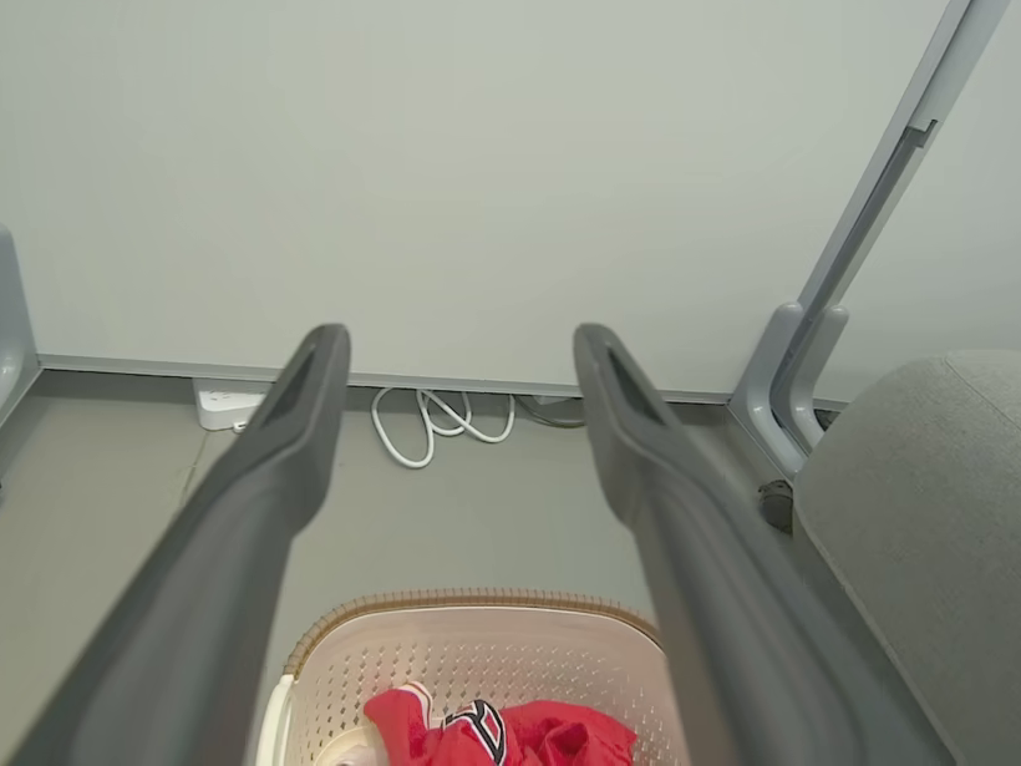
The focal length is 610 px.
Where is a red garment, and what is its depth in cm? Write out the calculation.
Position in the image: (548, 732)
Edges: (374, 724), (621, 724)
Size in the image = 621 - 374 = 247 px
Real size ≈ 18.0 cm
Distance = focal length · real size / size in the image = 610 · 18.0 / 247 = 44.5 cm
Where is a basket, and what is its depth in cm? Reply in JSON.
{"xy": [498, 645], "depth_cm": 47.4}
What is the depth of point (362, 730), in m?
0.474
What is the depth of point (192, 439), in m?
0.730
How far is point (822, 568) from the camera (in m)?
0.604
